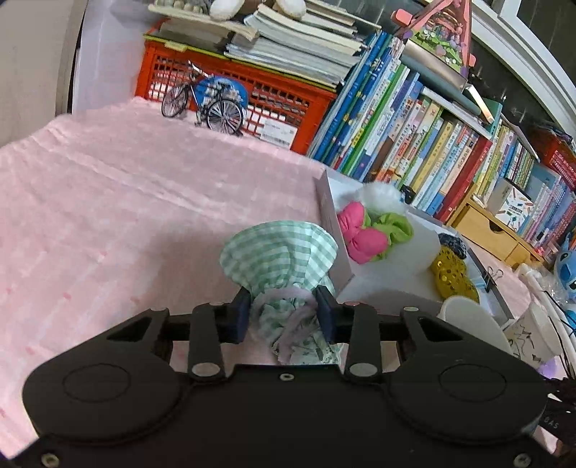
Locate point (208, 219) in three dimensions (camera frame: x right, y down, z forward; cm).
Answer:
(-7.3, -0.7, 24.8)

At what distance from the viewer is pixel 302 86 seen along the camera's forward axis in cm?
40.1

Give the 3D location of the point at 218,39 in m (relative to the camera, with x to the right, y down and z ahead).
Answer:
(-0.118, -0.329, 0.378)

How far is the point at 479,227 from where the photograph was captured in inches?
20.34

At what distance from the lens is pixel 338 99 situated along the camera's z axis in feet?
1.436

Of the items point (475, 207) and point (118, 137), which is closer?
point (118, 137)

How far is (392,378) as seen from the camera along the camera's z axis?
0.054 m

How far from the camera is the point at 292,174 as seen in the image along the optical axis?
39.8 centimetres

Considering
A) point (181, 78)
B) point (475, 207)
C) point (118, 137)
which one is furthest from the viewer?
point (475, 207)

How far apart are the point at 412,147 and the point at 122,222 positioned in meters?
0.526

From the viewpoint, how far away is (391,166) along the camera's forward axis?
53.0 centimetres

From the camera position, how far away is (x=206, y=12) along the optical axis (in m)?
0.346

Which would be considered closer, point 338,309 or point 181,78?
point 338,309

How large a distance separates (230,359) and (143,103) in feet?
1.606

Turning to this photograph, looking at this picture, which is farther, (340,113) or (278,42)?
(340,113)

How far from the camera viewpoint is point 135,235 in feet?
0.638

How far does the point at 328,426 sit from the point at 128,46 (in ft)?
1.808

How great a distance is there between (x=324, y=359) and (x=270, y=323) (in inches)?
1.38

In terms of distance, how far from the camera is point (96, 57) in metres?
0.283

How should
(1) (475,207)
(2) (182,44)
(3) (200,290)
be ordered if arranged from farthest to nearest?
(1) (475,207) → (2) (182,44) → (3) (200,290)

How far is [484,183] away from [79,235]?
77.0cm

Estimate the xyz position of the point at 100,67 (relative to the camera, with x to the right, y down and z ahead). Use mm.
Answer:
(-306, -264, 305)

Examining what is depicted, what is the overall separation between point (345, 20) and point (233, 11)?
19.6 centimetres
